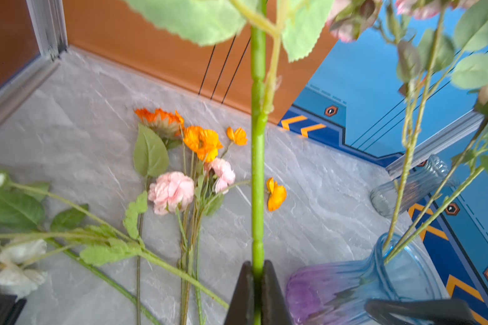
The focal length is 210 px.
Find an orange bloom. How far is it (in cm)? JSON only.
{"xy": [201, 140], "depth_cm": 43.4}
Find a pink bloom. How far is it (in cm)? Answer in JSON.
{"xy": [172, 191], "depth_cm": 35.7}
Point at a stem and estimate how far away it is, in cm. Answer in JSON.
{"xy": [51, 241], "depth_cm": 28.9}
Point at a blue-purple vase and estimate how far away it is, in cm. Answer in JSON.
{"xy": [331, 290], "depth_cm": 32.1}
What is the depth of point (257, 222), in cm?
8.6
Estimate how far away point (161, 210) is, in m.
0.376
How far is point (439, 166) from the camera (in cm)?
58.9
